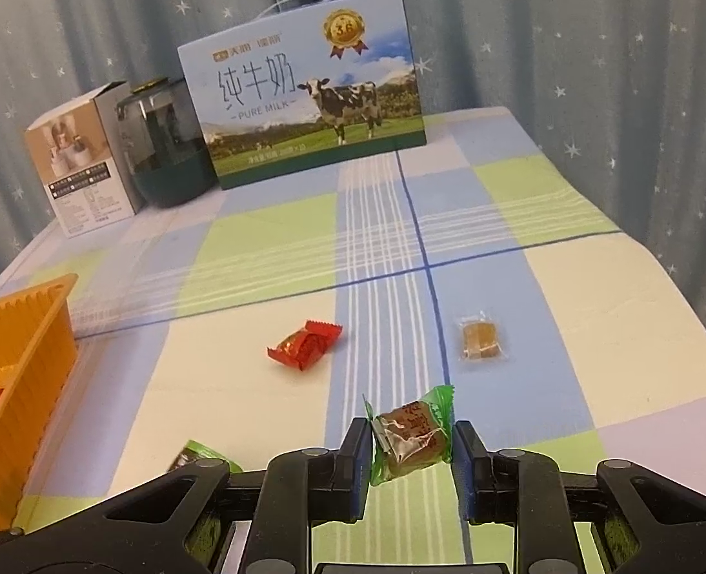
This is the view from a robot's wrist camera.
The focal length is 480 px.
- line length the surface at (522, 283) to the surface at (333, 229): 194 millimetres
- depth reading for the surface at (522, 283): 336 millimetres
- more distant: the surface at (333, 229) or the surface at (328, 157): The surface at (328, 157)
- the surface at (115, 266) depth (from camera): 522 millimetres
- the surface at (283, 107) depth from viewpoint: 566 millimetres
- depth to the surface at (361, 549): 207 millimetres
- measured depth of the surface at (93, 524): 62 millimetres
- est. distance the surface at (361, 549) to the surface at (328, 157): 490 millimetres
